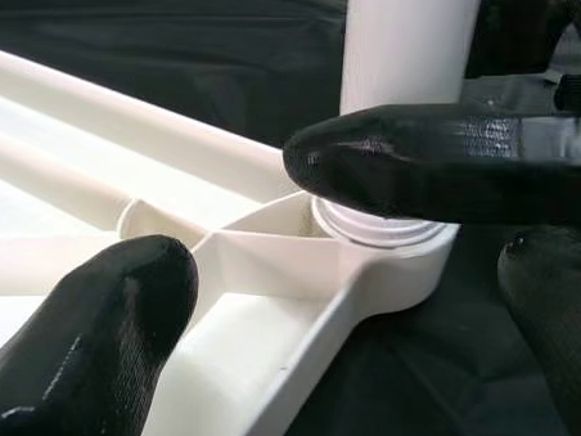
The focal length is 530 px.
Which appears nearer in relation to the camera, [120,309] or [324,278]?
[120,309]

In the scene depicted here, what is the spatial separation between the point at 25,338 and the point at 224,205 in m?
0.124

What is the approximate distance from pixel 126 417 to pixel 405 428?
0.278 ft

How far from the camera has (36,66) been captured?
22.2 cm

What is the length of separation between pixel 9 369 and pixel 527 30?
166mm

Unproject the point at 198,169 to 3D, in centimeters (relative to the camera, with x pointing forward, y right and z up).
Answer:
(18.3, -3.2, 1.7)

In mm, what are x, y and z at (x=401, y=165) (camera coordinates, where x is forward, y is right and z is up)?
(100, 21, 10)

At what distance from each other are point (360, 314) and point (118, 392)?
0.092 metres

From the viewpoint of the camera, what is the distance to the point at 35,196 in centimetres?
20.3

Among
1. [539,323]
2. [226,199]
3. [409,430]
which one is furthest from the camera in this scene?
[226,199]

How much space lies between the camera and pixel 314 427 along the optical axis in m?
0.131

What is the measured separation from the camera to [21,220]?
7.65 inches

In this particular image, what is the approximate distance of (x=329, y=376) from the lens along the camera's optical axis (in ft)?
0.462

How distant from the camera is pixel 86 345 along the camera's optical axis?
6.3 cm

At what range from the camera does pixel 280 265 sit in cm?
14.6

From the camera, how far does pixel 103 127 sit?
0.692ft

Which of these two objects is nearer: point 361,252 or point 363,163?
point 363,163

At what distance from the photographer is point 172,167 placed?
18.3cm

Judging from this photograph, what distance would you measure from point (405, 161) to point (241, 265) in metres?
0.067

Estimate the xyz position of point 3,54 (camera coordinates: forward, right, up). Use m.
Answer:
(0.227, -0.122, 0.070)

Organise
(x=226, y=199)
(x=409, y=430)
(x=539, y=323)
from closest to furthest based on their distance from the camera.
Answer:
(x=539, y=323) → (x=409, y=430) → (x=226, y=199)

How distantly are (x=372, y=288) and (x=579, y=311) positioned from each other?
76 millimetres
